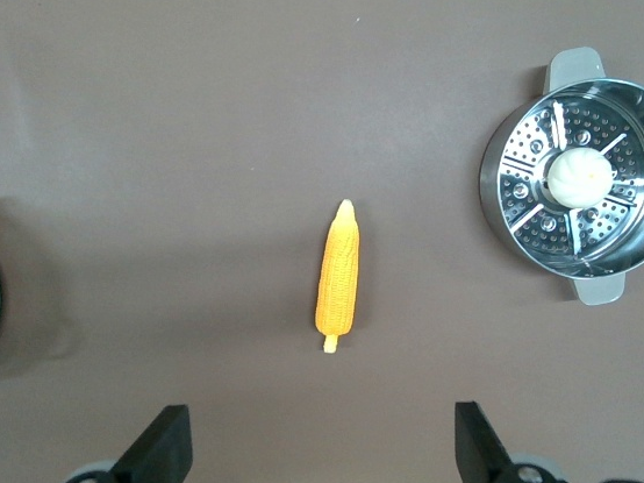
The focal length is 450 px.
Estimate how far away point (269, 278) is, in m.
0.625
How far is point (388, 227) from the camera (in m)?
0.615
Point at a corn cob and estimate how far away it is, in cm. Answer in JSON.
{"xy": [337, 275], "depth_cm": 58.3}
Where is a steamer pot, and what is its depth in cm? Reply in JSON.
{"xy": [589, 175], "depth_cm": 55.9}
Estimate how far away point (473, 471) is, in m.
0.127
